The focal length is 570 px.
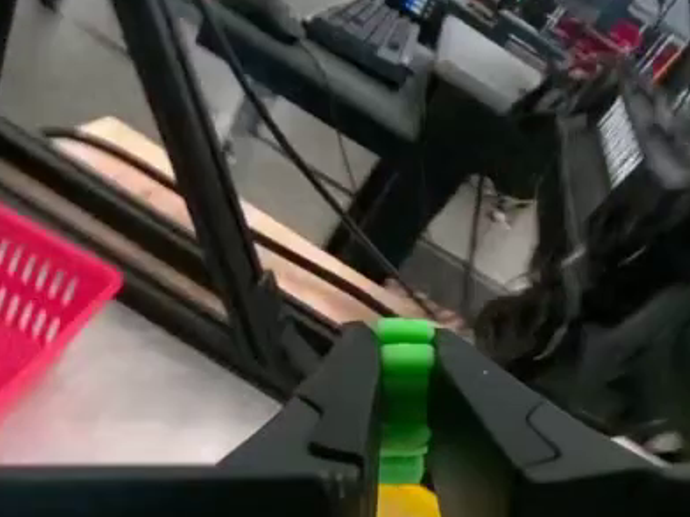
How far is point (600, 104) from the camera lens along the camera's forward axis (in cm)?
35.4

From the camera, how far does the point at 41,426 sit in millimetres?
249

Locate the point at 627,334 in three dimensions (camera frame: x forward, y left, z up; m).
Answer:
(0.220, -0.110, -0.030)

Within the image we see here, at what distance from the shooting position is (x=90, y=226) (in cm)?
34.2

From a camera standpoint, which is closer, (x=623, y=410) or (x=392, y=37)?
(x=623, y=410)

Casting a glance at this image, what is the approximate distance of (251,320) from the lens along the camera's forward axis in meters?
0.306

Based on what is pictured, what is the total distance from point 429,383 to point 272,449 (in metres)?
0.037

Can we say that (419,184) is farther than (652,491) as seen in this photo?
Yes

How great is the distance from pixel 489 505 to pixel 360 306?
0.369 m

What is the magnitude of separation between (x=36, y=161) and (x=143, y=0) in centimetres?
15.2

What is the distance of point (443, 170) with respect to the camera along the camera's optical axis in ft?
2.377

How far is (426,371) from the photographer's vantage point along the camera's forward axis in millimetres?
93

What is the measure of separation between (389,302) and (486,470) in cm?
38.7

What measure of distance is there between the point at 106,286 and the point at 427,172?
53.9 cm

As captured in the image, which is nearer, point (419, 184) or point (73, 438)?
point (73, 438)

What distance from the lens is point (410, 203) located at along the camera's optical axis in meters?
0.745

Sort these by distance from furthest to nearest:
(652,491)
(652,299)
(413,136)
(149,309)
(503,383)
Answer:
1. (413,136)
2. (149,309)
3. (652,299)
4. (503,383)
5. (652,491)

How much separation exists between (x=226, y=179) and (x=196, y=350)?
0.331 feet

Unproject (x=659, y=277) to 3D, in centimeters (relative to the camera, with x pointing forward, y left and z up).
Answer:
(22.3, -12.4, -0.8)

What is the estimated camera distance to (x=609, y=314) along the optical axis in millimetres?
236

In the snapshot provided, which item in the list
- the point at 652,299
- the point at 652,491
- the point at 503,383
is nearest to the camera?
the point at 652,491

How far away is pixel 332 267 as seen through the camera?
0.457 meters

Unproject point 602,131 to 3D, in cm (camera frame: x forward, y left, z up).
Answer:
(32.5, -14.9, 7.3)
